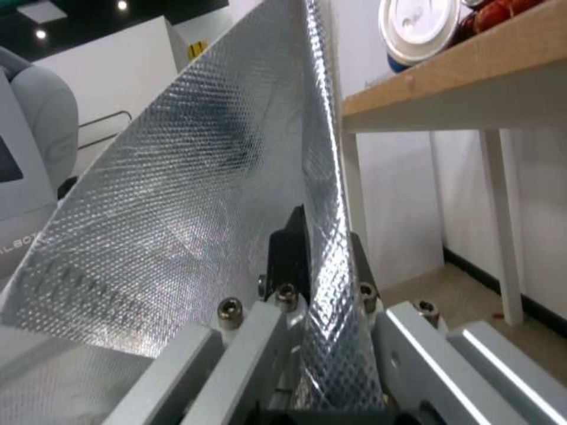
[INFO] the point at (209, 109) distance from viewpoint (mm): 151
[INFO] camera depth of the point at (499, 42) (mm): 150
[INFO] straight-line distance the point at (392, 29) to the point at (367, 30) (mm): 1026
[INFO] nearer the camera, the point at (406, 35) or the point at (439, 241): point at (406, 35)
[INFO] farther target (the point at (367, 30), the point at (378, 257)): point at (378, 257)
